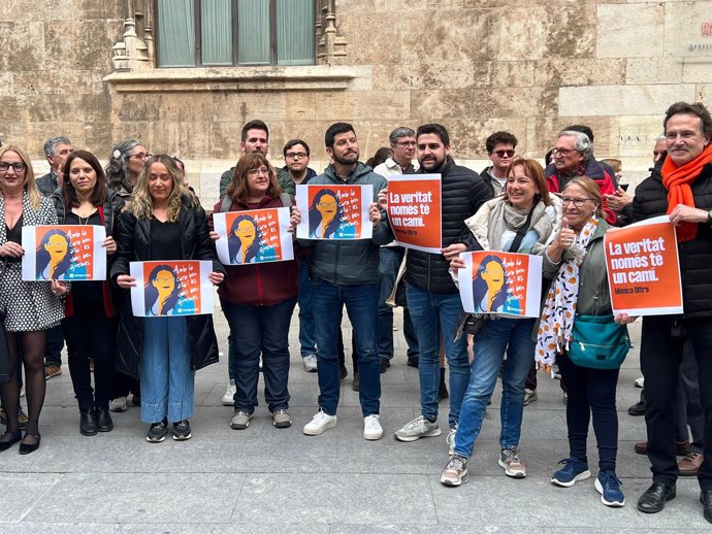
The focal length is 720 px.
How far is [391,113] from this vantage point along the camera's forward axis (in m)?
9.48

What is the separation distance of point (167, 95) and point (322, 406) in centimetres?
618

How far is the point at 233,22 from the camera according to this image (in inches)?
400

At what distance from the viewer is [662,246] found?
12.3 ft

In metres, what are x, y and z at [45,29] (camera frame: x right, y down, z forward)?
(-4.24, -3.26, 9.79)

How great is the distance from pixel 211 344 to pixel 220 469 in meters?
1.00

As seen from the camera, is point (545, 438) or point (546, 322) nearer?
point (546, 322)

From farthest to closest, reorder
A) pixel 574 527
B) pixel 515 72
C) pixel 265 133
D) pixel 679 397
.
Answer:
pixel 515 72, pixel 265 133, pixel 679 397, pixel 574 527

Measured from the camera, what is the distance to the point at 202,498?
399cm

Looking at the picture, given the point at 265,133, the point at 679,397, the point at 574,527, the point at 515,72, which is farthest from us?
the point at 515,72

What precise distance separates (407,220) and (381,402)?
1.73 m

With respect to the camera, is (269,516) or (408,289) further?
(408,289)

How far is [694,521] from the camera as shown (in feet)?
12.2

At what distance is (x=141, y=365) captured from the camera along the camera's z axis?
4.97 metres

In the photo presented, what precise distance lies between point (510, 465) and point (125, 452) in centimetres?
249

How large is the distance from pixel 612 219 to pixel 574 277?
1015 mm

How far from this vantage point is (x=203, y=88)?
9680mm

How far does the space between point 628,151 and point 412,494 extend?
6648 mm

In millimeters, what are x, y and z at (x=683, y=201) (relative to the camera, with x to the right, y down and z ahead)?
(1682, -336, 3672)

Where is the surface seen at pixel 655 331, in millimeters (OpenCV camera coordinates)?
(1630, 351, 3889)

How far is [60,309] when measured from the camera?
4918 mm

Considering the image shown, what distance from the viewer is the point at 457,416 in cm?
473

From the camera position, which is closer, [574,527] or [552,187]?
[574,527]
